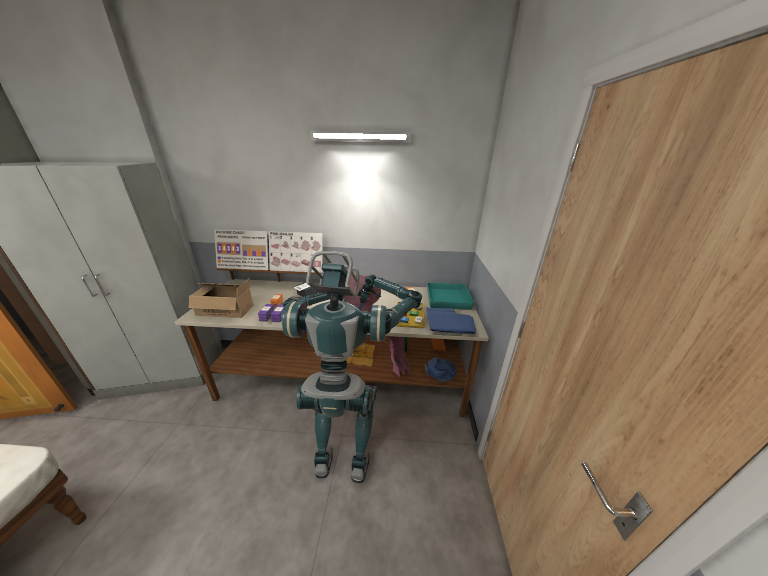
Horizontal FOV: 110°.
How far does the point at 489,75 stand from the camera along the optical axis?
5.288 ft

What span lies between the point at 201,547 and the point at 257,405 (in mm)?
852

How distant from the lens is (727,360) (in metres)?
0.491

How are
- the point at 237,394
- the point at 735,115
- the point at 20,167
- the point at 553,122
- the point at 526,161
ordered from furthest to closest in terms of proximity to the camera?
the point at 237,394 → the point at 20,167 → the point at 526,161 → the point at 553,122 → the point at 735,115

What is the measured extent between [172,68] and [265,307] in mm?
1610

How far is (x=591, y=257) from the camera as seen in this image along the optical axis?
848 millimetres

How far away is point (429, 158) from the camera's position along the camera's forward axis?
6.019ft

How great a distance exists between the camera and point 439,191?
6.321 feet

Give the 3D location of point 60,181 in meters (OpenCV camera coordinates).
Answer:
(-1.789, -0.589, 1.487)

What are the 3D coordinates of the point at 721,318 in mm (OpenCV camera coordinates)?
(631, 57, 503)

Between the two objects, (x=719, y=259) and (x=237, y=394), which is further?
(x=237, y=394)

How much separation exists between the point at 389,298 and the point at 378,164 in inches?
38.13

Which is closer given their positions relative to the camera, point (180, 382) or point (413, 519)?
point (413, 519)

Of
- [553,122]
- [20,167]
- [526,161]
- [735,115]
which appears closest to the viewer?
[735,115]

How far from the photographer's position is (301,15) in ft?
5.059

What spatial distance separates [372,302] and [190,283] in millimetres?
1549

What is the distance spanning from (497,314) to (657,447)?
1006mm

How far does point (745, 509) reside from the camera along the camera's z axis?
0.445 m

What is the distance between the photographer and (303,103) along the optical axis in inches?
68.33

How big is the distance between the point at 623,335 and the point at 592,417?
28.3 cm

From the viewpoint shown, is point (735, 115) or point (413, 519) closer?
point (735, 115)

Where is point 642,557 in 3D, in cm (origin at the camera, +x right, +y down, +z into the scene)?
(61.2, 63.8, 63.7)

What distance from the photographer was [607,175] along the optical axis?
796mm
